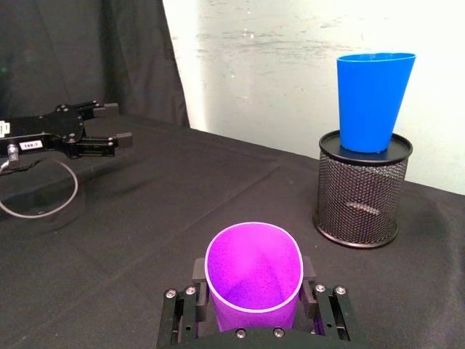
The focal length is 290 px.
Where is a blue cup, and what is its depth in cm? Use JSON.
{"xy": [372, 79], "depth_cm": 22.2}
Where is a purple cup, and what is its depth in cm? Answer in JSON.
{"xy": [254, 265], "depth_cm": 17.1}
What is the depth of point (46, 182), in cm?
47.4
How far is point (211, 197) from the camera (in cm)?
39.9
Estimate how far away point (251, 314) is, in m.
0.125
